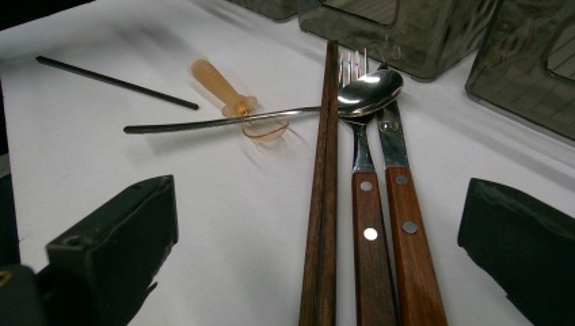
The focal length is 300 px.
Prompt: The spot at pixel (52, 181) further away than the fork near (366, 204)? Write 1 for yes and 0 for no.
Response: 1

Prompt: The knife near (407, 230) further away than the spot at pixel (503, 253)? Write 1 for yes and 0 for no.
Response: 1

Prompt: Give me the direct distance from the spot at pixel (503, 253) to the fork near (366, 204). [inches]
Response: 3 inches

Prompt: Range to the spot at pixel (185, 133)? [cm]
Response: Looks like 21 centimetres.

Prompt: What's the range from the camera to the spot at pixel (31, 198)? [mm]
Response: It's about 189 millimetres away.

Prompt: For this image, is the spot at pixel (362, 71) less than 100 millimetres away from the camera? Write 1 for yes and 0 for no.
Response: 0

